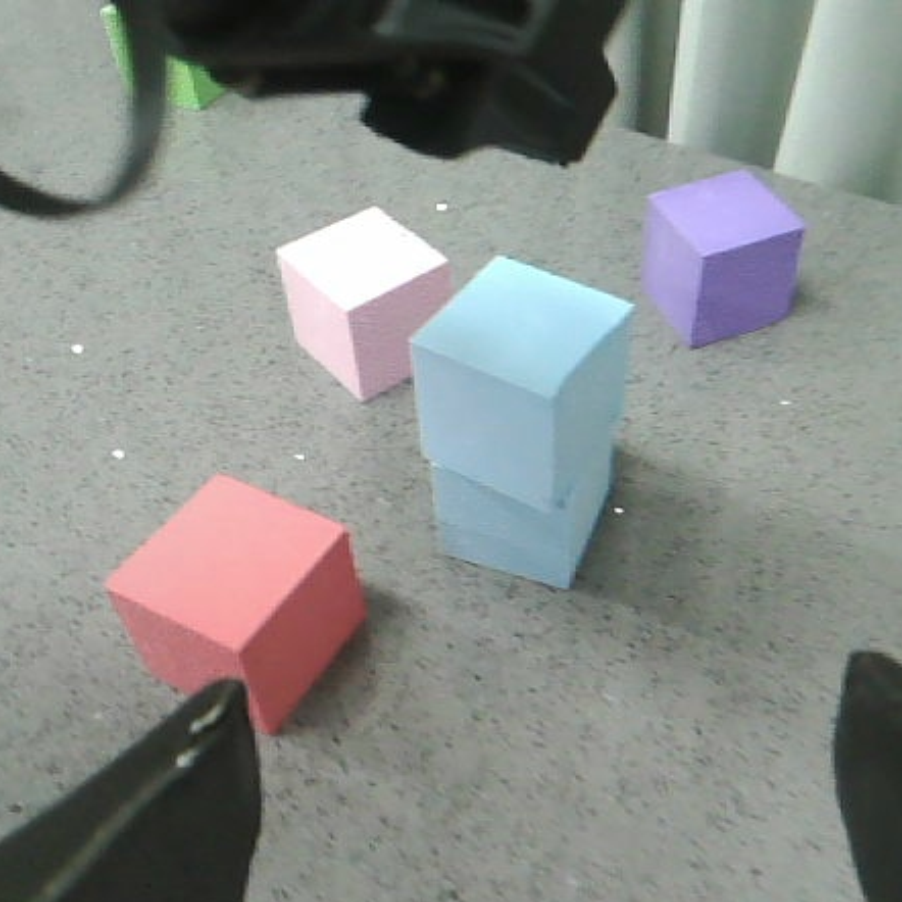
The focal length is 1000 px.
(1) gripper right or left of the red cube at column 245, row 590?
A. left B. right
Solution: B. right
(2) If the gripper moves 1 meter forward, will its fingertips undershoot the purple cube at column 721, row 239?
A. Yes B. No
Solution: B. No
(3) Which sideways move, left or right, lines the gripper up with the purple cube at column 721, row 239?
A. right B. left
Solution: A. right
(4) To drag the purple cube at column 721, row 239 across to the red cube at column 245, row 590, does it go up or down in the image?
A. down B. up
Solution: A. down
